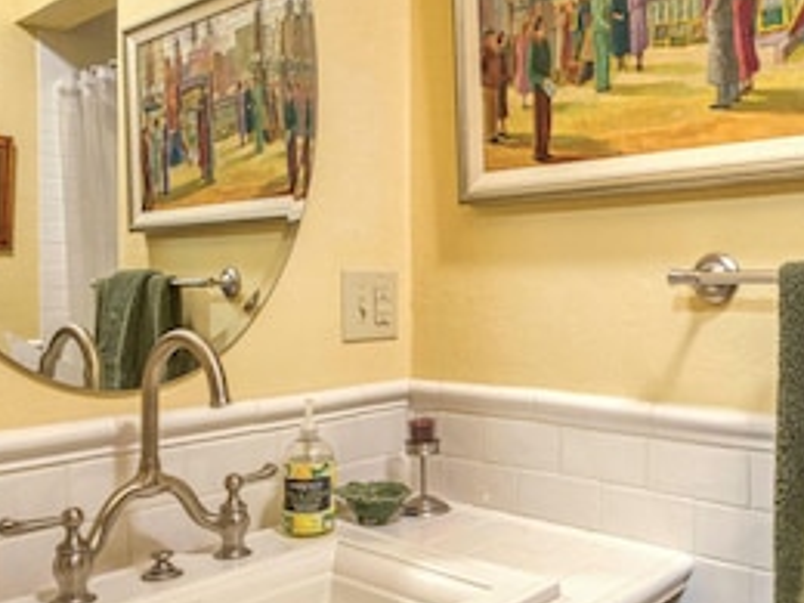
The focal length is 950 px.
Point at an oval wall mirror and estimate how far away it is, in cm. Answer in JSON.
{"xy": [75, 23], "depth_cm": 105.5}
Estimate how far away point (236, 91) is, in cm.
120.1
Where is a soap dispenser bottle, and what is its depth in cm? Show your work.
Location: (307, 480)
Edge pixels: (307, 400), (307, 533)
Span in the image = 533 - 400 = 133 px
Real span: about 16.6 cm
Depth = focal length * real span / span in the image = 950 * 16.6 / 133 = 118.6 cm
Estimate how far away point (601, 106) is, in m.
1.22
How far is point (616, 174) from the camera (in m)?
1.20
